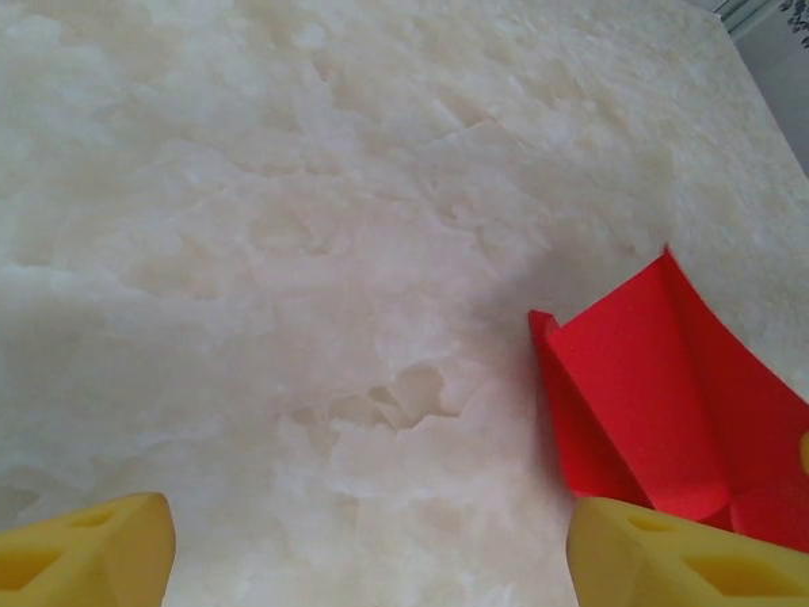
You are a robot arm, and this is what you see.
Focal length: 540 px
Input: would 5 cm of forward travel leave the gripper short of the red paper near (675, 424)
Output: Yep
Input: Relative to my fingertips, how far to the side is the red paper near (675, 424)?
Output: Right: 132 mm
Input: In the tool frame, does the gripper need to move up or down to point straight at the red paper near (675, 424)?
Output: Down
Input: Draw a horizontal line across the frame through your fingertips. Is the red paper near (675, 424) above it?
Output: Yep
